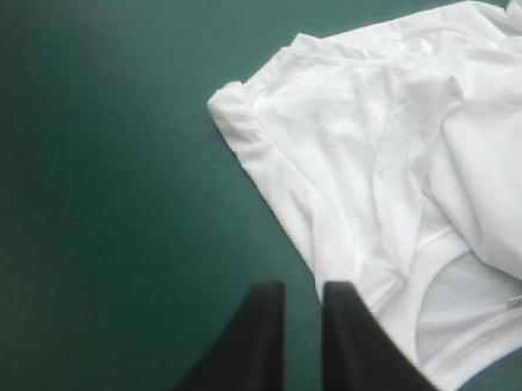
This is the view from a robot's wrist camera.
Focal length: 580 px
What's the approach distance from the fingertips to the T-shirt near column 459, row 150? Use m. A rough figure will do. about 0.31 m
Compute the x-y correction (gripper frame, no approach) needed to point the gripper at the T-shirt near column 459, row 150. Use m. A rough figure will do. 0.12 m to the right and 0.07 m down
